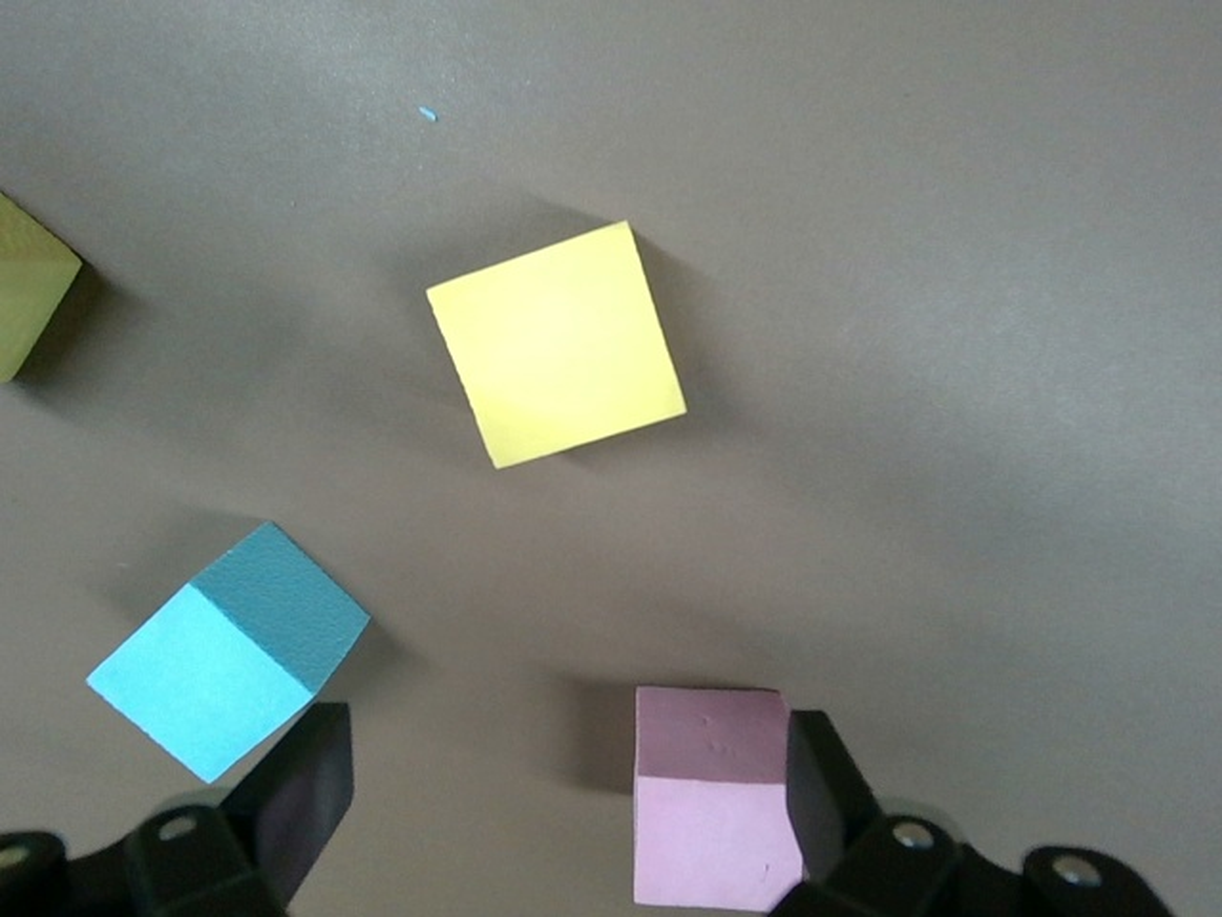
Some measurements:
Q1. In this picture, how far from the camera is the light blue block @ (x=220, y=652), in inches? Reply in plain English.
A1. The camera sees the light blue block @ (x=220, y=652) at a depth of 10.2 inches.

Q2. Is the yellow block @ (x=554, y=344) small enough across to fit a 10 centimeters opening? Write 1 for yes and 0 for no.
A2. 1

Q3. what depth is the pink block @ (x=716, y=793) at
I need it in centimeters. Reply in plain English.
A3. The estimated depth of the pink block @ (x=716, y=793) from the camera is 26.9 centimeters.

